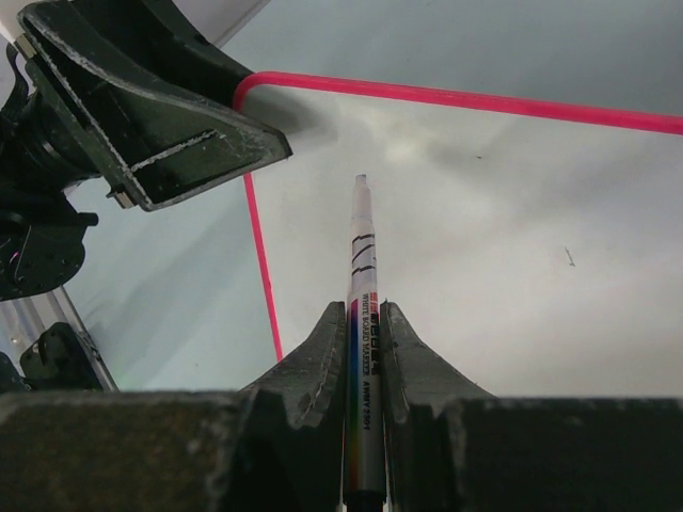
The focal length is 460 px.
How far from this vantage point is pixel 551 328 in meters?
0.23

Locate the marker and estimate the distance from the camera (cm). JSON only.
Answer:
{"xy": [360, 246], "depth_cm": 16.1}

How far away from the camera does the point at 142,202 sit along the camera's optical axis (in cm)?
23.4

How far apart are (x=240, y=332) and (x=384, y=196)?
0.965 feet

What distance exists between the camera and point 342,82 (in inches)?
8.08

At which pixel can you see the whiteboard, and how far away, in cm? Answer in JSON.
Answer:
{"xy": [551, 267], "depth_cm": 21.2}

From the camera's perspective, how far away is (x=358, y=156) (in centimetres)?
22.2

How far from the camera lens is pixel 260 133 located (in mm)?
208

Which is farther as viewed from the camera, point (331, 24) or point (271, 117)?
point (331, 24)

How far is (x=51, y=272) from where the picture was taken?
0.30 metres

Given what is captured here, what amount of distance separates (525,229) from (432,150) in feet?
0.18

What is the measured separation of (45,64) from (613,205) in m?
0.25

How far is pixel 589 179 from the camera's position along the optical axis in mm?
182

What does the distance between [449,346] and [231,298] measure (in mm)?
282

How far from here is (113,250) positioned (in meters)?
0.55

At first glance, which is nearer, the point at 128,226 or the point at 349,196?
the point at 349,196

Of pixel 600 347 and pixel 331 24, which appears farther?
pixel 331 24

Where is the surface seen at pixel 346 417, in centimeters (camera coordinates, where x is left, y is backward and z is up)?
(-0.1, -10.1, -3.6)

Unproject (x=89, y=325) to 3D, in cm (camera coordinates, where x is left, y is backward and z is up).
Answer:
(28.8, -53.8, -8.0)
